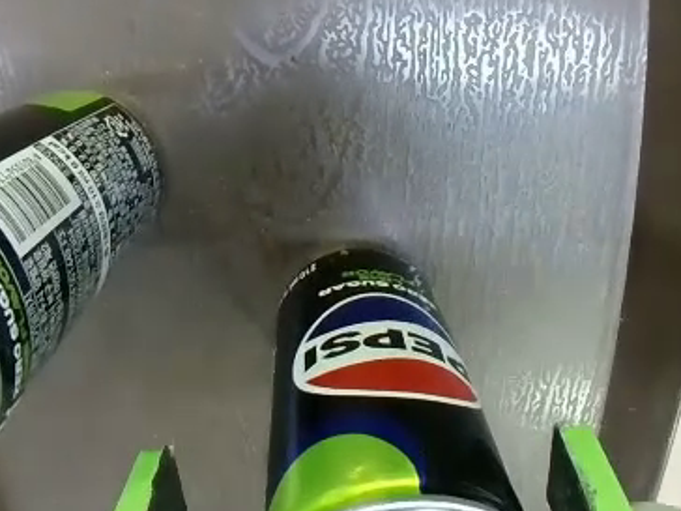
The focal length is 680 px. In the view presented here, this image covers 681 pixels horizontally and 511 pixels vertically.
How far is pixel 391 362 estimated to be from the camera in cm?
14.5

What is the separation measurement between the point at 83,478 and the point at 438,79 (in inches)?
7.88

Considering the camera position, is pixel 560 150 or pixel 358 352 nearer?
pixel 358 352

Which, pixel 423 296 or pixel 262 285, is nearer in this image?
pixel 423 296

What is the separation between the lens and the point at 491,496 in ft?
0.357

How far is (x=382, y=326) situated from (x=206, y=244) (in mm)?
77

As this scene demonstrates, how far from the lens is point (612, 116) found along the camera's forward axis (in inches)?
7.96

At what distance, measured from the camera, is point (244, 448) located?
243 millimetres

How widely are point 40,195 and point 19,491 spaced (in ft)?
0.618

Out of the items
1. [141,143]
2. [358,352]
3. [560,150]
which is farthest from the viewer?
[560,150]

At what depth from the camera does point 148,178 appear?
0.602ft

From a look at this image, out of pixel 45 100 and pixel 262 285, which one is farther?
pixel 262 285

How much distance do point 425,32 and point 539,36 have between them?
0.116ft

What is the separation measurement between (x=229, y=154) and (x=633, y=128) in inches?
5.08

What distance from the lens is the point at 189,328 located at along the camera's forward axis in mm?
224

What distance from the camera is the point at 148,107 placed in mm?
197

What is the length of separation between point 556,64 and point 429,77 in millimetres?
40

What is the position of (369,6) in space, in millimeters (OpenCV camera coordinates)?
(8, -72, 188)

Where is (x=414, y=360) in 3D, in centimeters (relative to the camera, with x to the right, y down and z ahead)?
(1.6, 2.3, 14.7)

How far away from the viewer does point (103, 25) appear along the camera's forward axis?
0.187 metres

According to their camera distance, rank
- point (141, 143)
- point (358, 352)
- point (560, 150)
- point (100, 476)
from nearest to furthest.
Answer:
point (358, 352) < point (141, 143) < point (560, 150) < point (100, 476)

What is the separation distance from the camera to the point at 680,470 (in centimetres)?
26.0

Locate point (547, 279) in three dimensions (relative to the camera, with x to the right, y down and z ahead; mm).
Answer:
(70, 8, 221)
